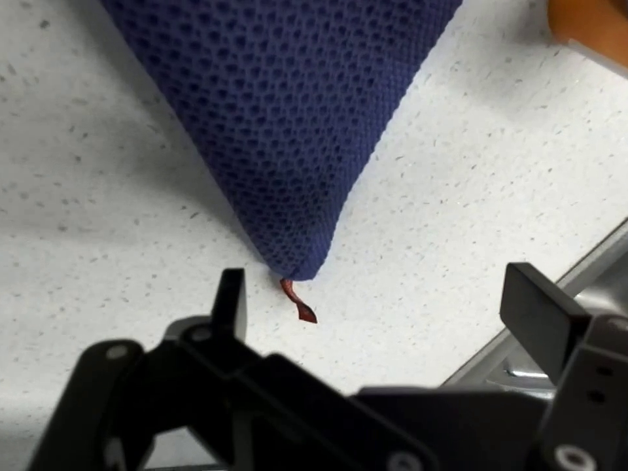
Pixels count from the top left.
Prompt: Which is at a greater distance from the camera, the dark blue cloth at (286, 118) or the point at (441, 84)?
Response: The point at (441, 84)

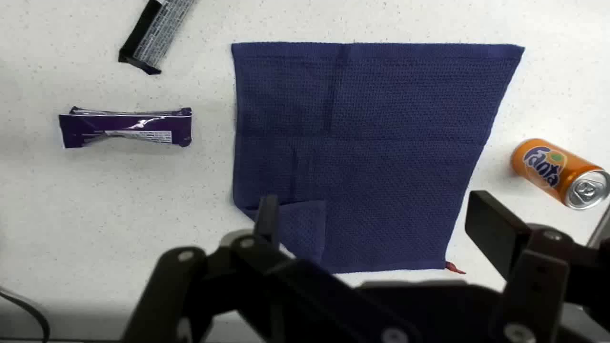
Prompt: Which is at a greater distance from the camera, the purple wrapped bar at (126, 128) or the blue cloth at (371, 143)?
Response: The blue cloth

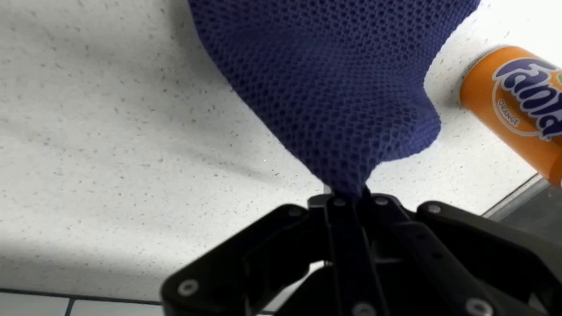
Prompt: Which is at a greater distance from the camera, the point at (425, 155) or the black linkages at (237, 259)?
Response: The point at (425, 155)

